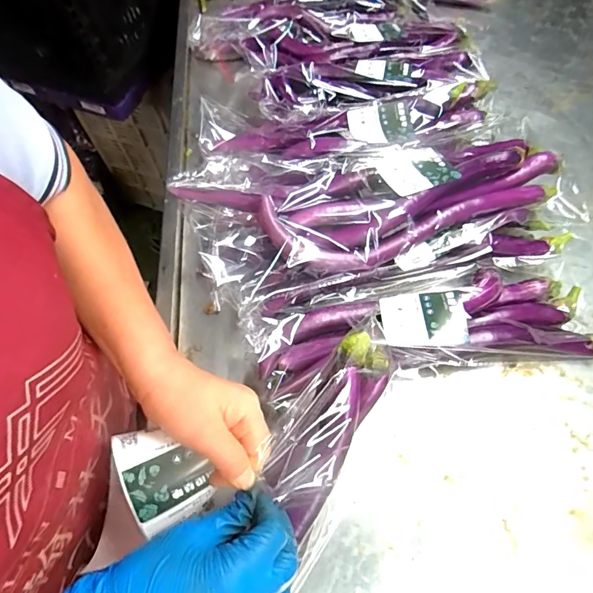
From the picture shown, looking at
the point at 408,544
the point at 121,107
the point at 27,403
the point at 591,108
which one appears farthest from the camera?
the point at 121,107

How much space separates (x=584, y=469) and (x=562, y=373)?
3.72 inches

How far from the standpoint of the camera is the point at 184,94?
634mm

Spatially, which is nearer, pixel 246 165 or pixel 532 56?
pixel 246 165

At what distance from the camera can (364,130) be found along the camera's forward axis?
1.796ft

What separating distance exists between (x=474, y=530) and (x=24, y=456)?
14.55 inches

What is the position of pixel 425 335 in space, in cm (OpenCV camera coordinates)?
(12.2, 3.5, 40.0)

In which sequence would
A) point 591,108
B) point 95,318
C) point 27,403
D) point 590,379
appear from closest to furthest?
1. point 27,403
2. point 95,318
3. point 590,379
4. point 591,108

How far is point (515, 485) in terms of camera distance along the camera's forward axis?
41.5 cm

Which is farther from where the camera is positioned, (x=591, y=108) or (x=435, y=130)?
(x=591, y=108)

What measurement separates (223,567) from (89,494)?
5.01 inches

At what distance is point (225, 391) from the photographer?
0.309 metres

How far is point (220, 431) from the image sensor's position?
11.68 inches

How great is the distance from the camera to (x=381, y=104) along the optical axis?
1.772 feet

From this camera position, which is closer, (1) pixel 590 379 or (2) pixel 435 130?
(1) pixel 590 379

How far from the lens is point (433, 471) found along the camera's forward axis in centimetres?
41.7

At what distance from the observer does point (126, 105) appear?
904 mm

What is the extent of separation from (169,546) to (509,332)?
351mm

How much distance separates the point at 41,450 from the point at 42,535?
0.186 ft

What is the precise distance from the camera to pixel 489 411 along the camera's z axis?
1.448ft

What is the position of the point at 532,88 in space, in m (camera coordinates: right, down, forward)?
(0.371, -0.328, 0.633)

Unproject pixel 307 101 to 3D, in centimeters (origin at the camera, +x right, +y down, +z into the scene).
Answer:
(1.7, -26.9, 56.5)

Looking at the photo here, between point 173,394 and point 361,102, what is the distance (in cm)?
44.9
